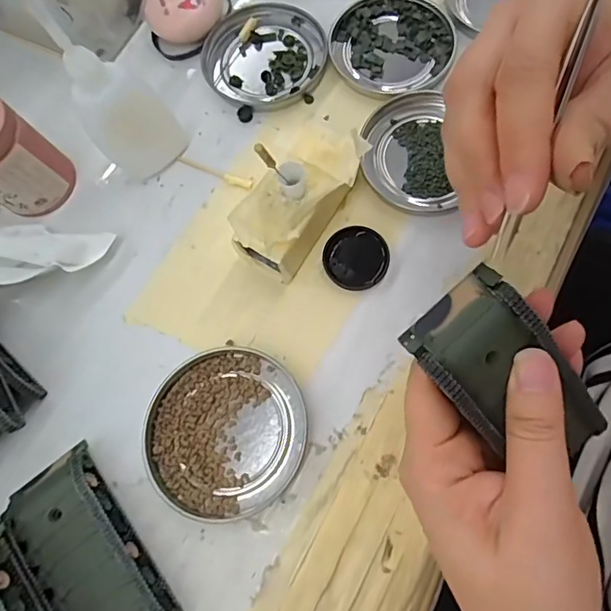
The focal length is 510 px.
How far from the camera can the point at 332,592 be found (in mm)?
243

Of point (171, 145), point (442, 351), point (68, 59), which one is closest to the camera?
point (442, 351)

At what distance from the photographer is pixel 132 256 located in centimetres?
30.3

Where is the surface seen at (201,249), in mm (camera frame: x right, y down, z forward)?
(-59, -33, 299)

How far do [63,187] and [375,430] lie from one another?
0.227 m

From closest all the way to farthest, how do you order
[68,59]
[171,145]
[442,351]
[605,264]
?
[442,351] → [68,59] → [171,145] → [605,264]

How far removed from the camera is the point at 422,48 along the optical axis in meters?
0.311

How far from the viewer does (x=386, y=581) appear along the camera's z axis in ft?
0.792

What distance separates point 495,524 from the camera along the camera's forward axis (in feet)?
0.587

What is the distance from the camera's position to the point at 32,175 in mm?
289

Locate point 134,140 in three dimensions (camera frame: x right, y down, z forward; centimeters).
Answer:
(-9.4, -9.2, 28.7)

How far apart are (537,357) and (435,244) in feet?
0.363

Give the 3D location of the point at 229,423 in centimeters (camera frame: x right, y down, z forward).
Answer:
(-3.8, 5.9, 27.2)

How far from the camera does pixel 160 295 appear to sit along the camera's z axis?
295mm

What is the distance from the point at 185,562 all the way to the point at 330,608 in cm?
7.1

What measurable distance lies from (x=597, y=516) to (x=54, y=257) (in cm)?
34.0

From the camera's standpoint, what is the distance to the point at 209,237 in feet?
0.982

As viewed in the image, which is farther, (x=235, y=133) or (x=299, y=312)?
(x=235, y=133)

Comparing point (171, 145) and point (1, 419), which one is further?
point (171, 145)

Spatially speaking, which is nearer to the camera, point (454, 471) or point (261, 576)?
point (454, 471)

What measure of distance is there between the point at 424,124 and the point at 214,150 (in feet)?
0.427

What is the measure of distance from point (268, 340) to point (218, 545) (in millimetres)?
99

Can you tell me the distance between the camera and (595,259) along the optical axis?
474mm
